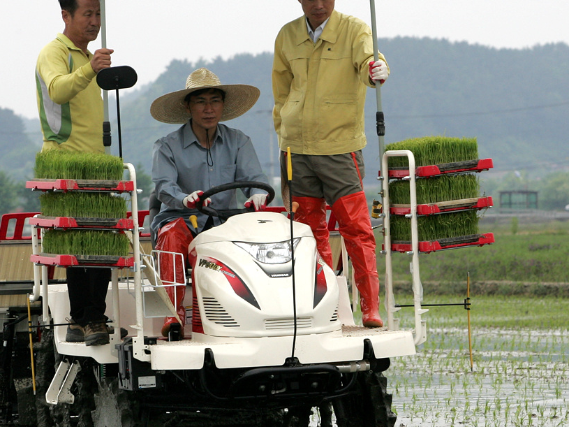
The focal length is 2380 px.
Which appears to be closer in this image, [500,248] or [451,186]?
[451,186]

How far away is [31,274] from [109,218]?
16.6 ft

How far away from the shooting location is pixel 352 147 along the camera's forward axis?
52.5 feet

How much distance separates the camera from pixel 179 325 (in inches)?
572

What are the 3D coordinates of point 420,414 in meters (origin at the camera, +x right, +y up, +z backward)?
(1.06, -1.57, -18.60)

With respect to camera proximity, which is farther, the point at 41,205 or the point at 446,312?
the point at 446,312

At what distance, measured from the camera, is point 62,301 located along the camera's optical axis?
1579cm

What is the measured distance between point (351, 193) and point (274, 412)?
174 centimetres

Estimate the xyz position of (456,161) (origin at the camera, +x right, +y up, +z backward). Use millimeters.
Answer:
(1119, 340, -15460)

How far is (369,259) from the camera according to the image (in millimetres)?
15801

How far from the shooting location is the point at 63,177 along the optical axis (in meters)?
13.8

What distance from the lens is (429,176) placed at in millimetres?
15228

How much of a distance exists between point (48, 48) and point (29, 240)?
2.83 meters

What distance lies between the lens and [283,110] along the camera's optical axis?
16.6 meters

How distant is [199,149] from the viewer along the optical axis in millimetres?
16106

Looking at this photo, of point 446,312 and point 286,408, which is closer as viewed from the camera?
point 286,408

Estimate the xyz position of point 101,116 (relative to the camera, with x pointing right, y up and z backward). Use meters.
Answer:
(-1.29, 0.69, -16.81)

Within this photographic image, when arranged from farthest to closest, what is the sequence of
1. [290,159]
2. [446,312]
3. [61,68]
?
[446,312]
[61,68]
[290,159]

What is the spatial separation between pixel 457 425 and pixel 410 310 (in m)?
23.3

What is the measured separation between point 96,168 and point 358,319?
10.9 feet

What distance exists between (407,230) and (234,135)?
5.04ft

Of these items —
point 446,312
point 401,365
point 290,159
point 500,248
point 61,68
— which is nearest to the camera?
point 290,159

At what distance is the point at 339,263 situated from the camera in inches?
691
